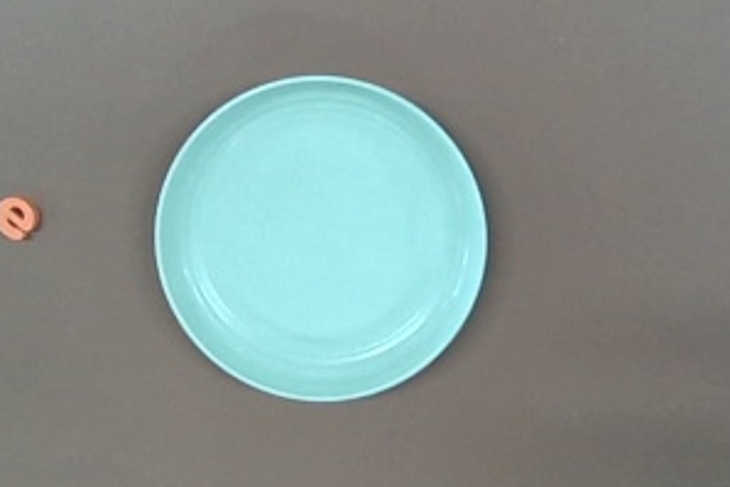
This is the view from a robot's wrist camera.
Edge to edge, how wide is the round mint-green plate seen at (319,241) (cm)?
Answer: ~19.9 centimetres
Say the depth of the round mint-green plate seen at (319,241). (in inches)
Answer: ~23.1 inches
